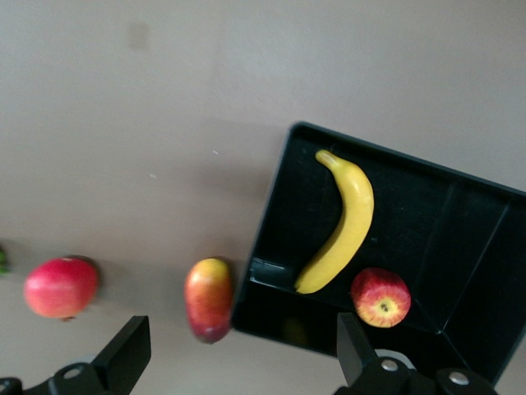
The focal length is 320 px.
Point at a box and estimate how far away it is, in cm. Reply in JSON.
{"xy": [436, 214], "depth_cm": 41.8}
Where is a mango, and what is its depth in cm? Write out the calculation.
Pixel: (209, 299)
Opposite edges: (209, 258), (209, 343)
Size in the image = 343 - 258 = 85 px
Physical size ≈ 11.3 cm
Depth = focal length · physical size / size in the image = 320 · 11.3 / 85 = 42.5 cm
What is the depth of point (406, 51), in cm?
36.7
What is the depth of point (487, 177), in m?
0.404
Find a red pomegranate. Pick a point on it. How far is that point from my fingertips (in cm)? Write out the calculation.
Where the fingertips would meet: pixel (245, 321), depth ≈ 16.4 cm
Red pomegranate: pixel (60, 286), depth ≈ 39.8 cm
Ahead = object depth - fingertip depth = 39.8 - 16.4 = 23.4 cm
Right of the fingertips ≈ -24.8 cm
Down from the fingertips ≈ 4.6 cm
Straight-line distance = √(ahead² + right² + down²) = √(23.4² + (-24.8)² + 4.6²) = 34.4 cm
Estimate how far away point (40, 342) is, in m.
0.495
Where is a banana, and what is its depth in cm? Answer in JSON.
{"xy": [341, 223], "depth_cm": 40.1}
